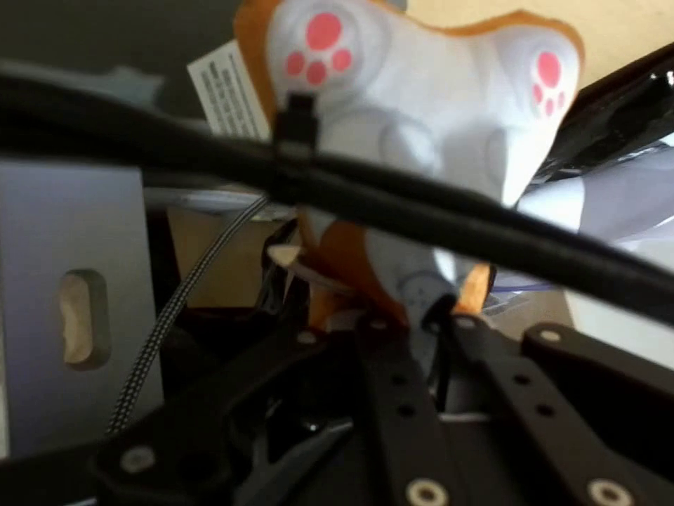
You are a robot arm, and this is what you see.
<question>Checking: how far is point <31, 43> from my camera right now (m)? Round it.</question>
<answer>Point <31, 43> appears at a camera distance of 0.19 metres.</answer>
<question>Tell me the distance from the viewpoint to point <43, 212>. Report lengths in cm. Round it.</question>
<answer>Point <43, 212> appears at a camera distance of 24 centimetres.</answer>
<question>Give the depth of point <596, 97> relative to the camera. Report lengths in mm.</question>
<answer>Looking through the camera, point <596, 97> is about 371 millimetres away.</answer>
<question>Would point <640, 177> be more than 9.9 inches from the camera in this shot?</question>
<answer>Yep</answer>
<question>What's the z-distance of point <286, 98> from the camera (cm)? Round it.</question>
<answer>Point <286, 98> sits 11 centimetres from the camera.</answer>
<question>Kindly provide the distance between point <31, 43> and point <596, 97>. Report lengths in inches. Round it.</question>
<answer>Between point <31, 43> and point <596, 97>, the distance is 14 inches.</answer>
